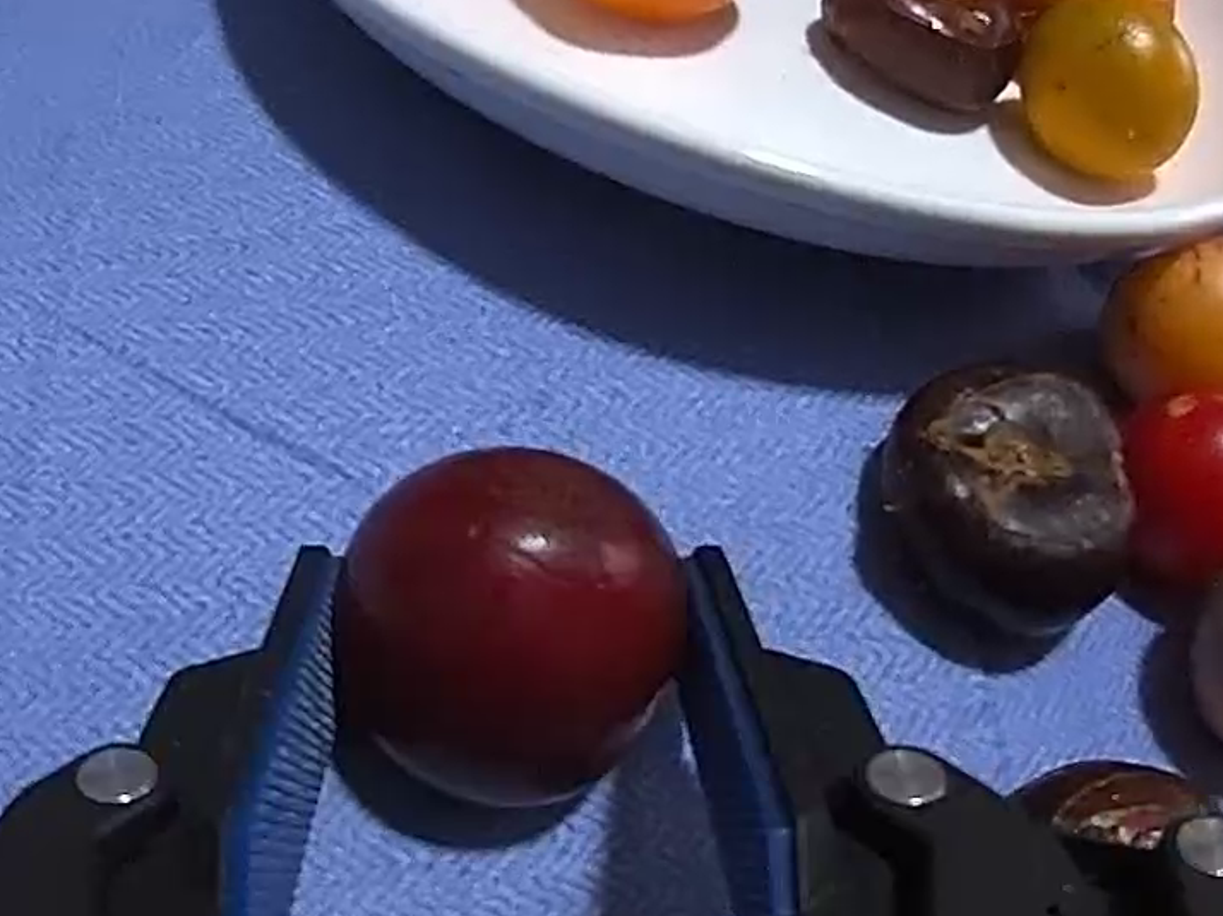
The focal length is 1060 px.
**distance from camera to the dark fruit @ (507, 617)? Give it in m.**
about 0.097 metres

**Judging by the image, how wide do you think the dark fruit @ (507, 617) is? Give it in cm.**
about 3.5 centimetres

